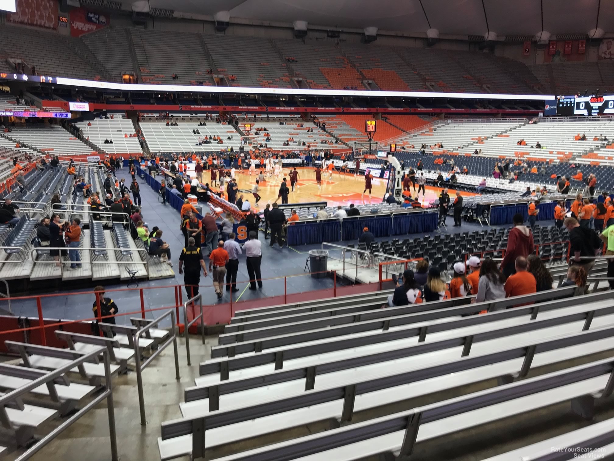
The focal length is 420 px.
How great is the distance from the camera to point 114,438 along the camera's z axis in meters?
3.44

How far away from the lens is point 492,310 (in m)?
5.09

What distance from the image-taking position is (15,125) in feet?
128

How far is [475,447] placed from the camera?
265 cm

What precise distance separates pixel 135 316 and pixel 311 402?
7.37m

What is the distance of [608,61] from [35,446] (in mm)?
85324

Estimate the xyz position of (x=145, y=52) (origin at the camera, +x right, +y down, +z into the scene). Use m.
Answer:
(-21.24, -23.36, 55.56)

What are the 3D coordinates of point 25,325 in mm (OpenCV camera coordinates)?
(-4625, 1557, 6922)

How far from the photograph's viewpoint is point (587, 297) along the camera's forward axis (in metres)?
5.22

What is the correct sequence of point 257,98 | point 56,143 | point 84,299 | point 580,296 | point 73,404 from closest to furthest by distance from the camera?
point 73,404 → point 580,296 → point 84,299 → point 56,143 → point 257,98

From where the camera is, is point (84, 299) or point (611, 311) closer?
point (611, 311)

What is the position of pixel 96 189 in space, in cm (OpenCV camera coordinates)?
(-1136, -223, 2278)

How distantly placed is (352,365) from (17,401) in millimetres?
2902

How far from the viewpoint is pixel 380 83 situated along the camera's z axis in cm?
6300

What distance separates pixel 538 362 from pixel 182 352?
4.79m

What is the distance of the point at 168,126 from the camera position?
49438 mm

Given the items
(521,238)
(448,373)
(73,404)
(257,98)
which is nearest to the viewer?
(448,373)

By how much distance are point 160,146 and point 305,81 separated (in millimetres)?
24523

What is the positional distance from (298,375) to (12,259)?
1068cm

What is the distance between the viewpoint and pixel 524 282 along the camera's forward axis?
535 cm

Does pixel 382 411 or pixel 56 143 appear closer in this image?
pixel 382 411

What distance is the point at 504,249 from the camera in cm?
1146

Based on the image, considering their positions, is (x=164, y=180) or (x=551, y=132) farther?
(x=551, y=132)
